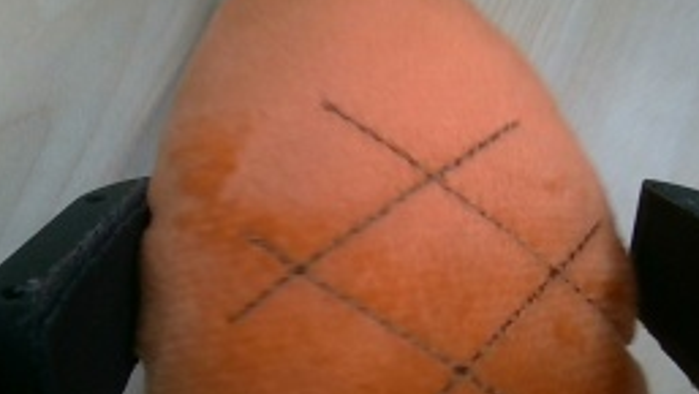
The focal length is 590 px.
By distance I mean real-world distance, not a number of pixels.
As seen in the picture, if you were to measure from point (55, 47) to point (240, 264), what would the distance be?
87 mm

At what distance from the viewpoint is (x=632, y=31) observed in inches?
5.79

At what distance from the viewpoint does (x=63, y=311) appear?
65mm

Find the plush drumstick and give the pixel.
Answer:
(393, 256)

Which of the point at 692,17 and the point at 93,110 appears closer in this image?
the point at 93,110

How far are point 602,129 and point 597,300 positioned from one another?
0.071 m

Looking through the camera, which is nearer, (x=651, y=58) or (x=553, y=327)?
(x=553, y=327)

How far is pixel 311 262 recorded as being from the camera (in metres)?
0.073

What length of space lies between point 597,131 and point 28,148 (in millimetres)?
128

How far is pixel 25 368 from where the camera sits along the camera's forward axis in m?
0.062

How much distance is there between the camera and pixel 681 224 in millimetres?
84

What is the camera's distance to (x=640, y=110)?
14.2 centimetres

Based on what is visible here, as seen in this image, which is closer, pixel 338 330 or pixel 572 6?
pixel 338 330

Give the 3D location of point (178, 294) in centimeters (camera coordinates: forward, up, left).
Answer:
(7.7, -1.3, 2.2)

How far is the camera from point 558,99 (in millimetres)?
140

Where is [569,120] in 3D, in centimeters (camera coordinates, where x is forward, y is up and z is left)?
(13.9, 1.8, -5.2)

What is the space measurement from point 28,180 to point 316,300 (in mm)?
82

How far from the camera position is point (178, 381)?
2.93 inches
